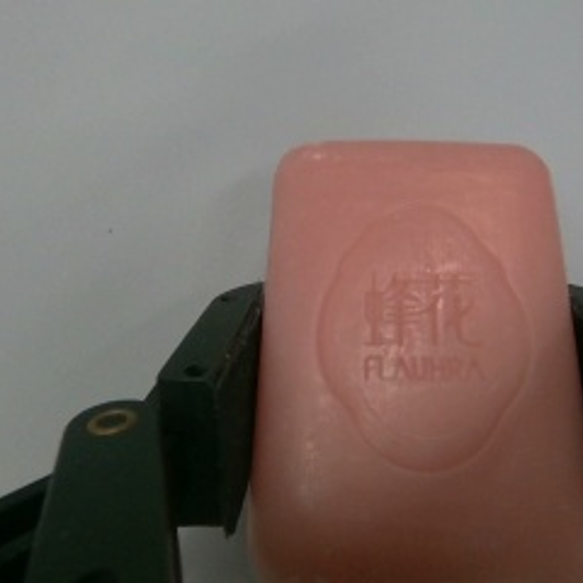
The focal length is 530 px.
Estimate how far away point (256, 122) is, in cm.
13.1
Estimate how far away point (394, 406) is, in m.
0.072
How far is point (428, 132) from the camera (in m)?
0.131
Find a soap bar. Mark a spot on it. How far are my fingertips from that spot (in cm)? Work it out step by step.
Where the fingertips would meet: pixel (397, 326), depth ≈ 11.4 cm
Soap bar: pixel (426, 484), depth ≈ 7.0 cm
Ahead = object depth − fingertip depth = 7.0 − 11.4 = -4.4 cm
Right of the fingertips ≈ 0.0 cm
Down from the fingertips ≈ 1.8 cm
Total distance = √(ahead² + right² + down²) = √((-4.4)² + 0.0² + 1.8²) = 4.8 cm
